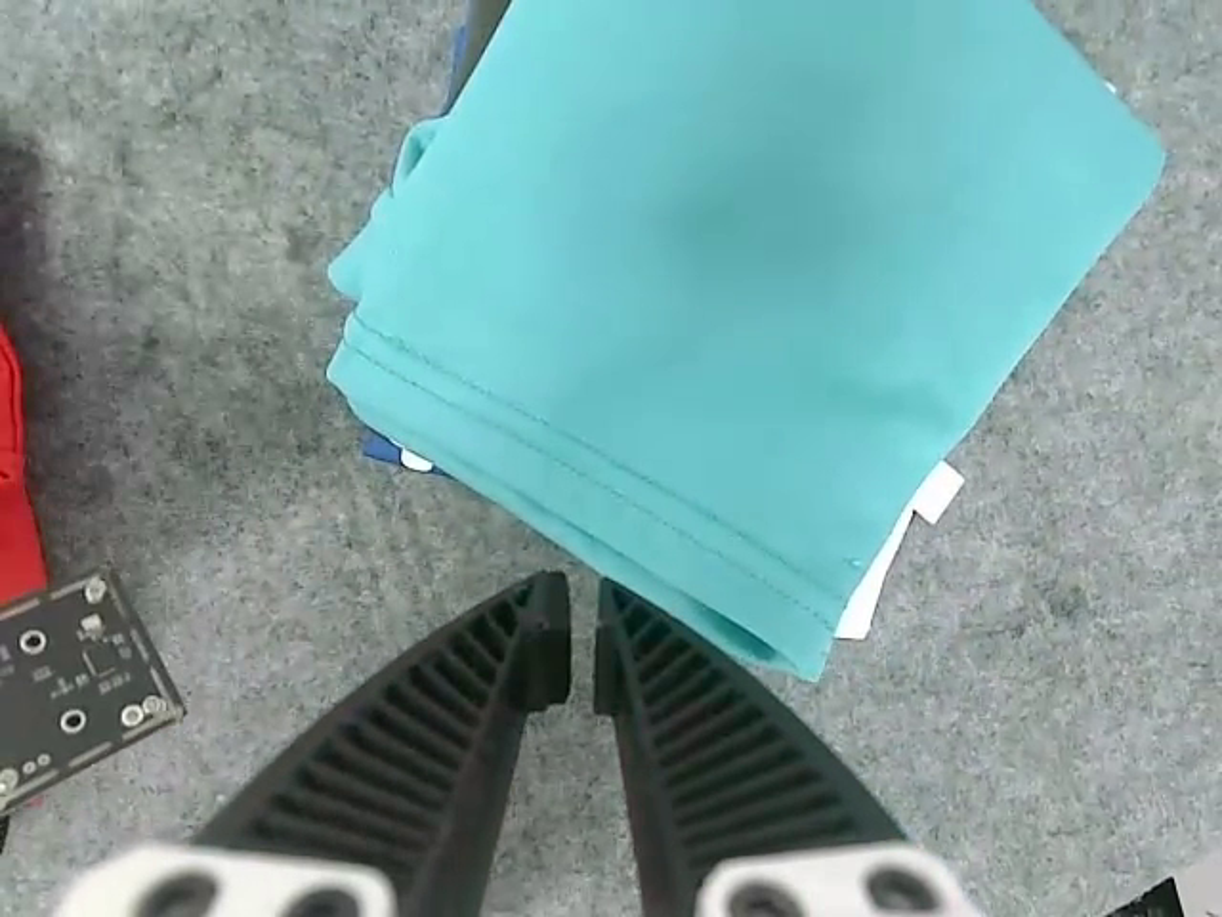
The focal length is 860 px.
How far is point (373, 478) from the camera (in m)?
0.270
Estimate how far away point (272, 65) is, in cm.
25.4
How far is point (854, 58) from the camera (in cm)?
19.1
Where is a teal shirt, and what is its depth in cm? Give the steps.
Pixel: (764, 249)
Edge pixels: (479, 62), (984, 410)
Span in pixels = √((984 − 479)² + (410 − 62)²) = 613 px
Physical span ≈ 14.0 cm
Distance from the camera = focal length × physical span / span in pixels = 860 × 14.0 / 613 = 19.6 cm
